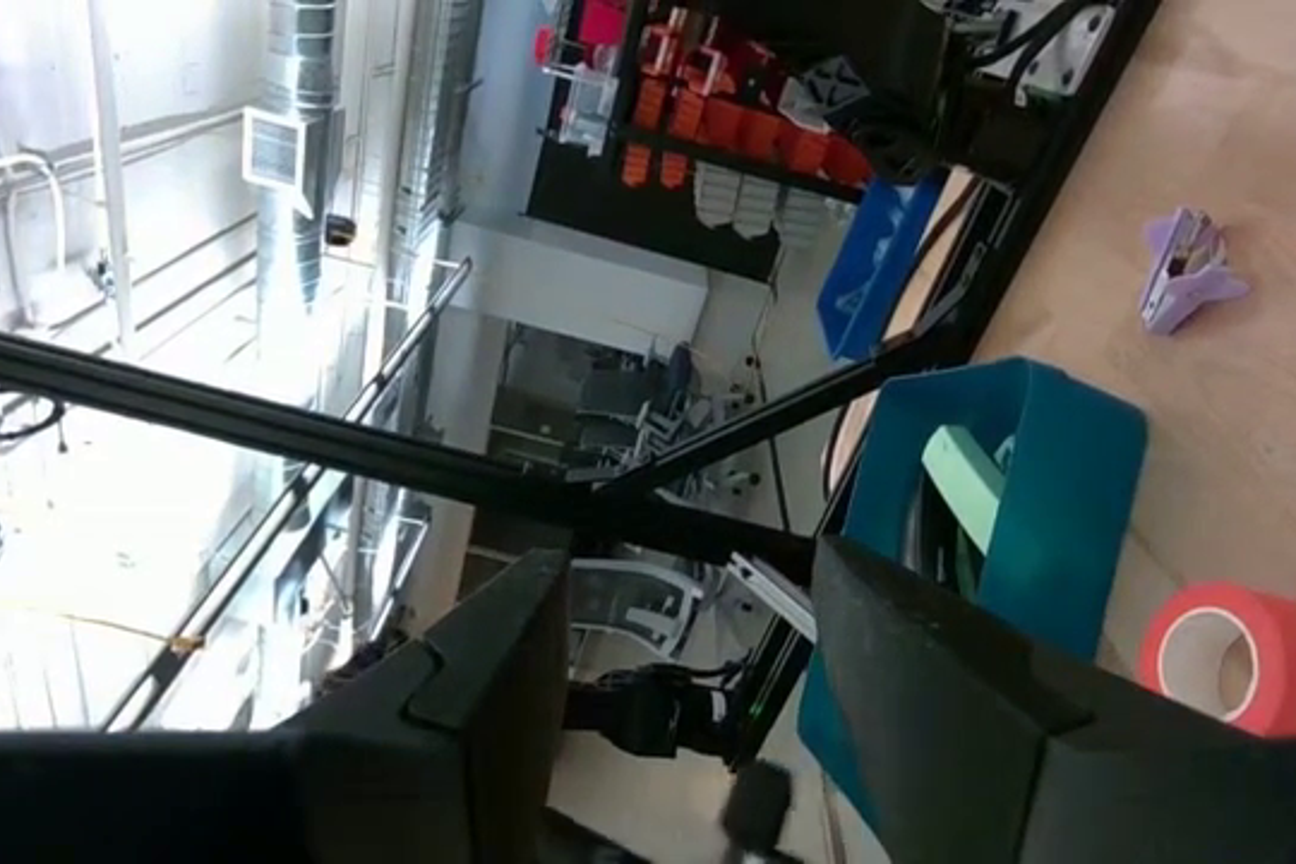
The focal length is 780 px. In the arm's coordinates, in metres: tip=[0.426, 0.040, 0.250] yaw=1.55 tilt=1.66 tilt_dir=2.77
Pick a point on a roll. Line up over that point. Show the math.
Roll: pixel (1280, 697)
Going straight down, the gripper lands: right of the image
Error right in the image: about -0.009 m
Error up in the image: about 0.144 m
Image right, in the arm's axes = (cos(yaw), sin(yaw)) = (cos(1.55), sin(1.55)) = (0.021, 1.000)
Image up, in the arm's axes = (-sin(yaw), cos(yaw)) = (-1.000, 0.021)
Move = error right * image right + error up * image up = -0.009 * (0.021, 1.000) + 0.144 * (-1.000, 0.021) = (-0.144, -0.006) m
Goal = tip + move = (0.426, 0.040) + (-0.144, -0.006) = (0.282, 0.034) m
Distance to move = sqrt((-0.144)^2 + (-0.006)^2) = 0.144 m
Lined up before the move (within 0.02 m)? 0.144 >= 0.02, so no
